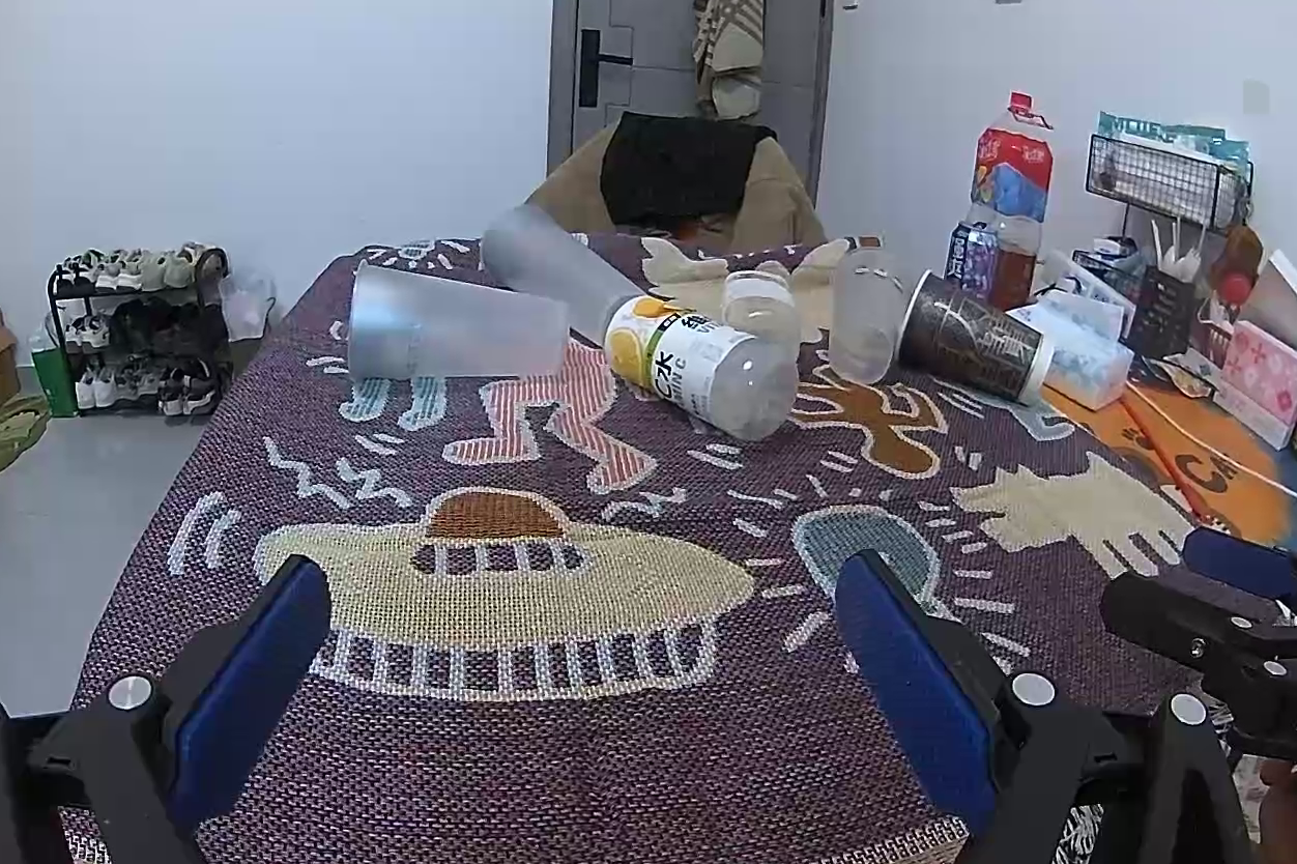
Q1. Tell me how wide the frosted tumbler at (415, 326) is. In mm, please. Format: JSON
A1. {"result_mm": 66}

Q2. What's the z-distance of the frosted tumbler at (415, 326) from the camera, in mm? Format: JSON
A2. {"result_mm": 421}

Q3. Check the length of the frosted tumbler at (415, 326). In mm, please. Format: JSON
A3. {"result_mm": 153}

